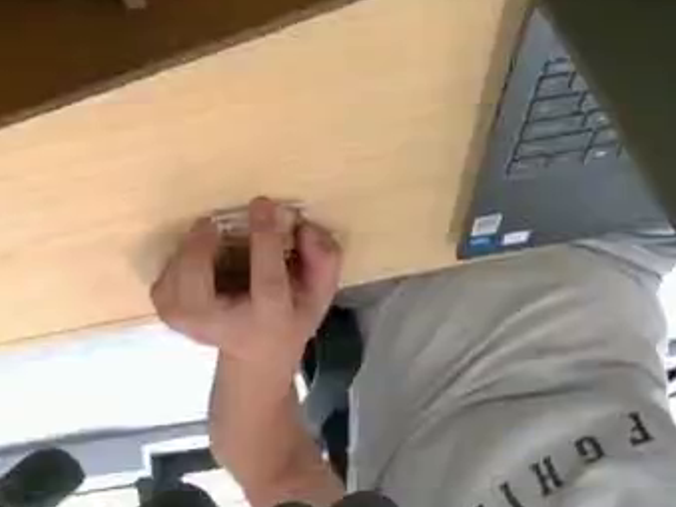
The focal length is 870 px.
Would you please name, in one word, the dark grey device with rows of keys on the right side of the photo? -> Laptop
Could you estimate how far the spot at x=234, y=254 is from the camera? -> 21.5 inches.
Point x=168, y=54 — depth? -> 6.7 inches.
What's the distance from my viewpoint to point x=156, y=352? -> 95.0 inches.
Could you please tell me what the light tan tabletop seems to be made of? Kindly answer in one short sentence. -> The tabletop seems to be made of wood or a wood-look laminate.
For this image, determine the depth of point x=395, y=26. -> 15.4 inches.
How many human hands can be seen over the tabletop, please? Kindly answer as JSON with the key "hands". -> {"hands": 1}
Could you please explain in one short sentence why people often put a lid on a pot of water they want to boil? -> A lid keeps heat and steam in, so the water boils sooner.
